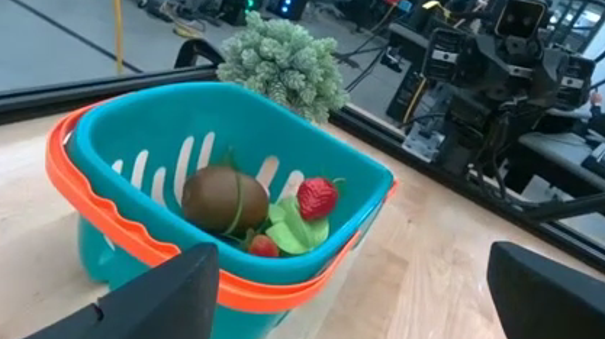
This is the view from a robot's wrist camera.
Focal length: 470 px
How far is the surface at (441, 209) away from the surface at (478, 54), in inches? Return JSON.
Answer: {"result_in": 8.1}
From the camera's viewpoint, is the surface at (15, 316) closer in than the surface at (45, 134)? Return JSON.
Answer: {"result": true}
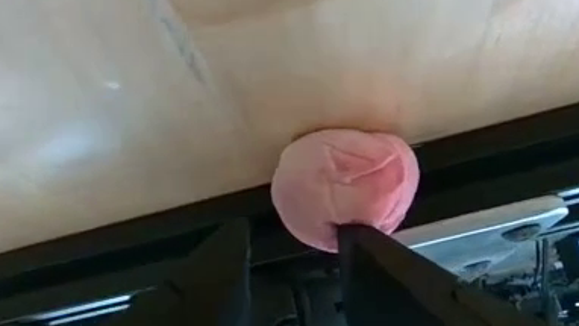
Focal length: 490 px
How far is the surface at (316, 52) away from the surface at (223, 103), in inches? Return JSON.
Answer: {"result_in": 0.8}
From the camera's viewpoint, is the surface at (479, 126) closer in than the surface at (223, 103)? Return JSON.
Answer: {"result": false}
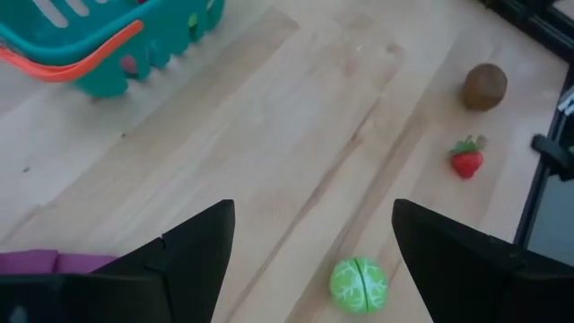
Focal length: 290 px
How far is the surface at (184, 257) away from the surface at (247, 39), in inches? Return JSON.
Answer: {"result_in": 13.6}
From the camera's viewpoint, is the surface at (184, 257) closer in than the surface at (435, 116)? Return JSON.
Answer: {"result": true}
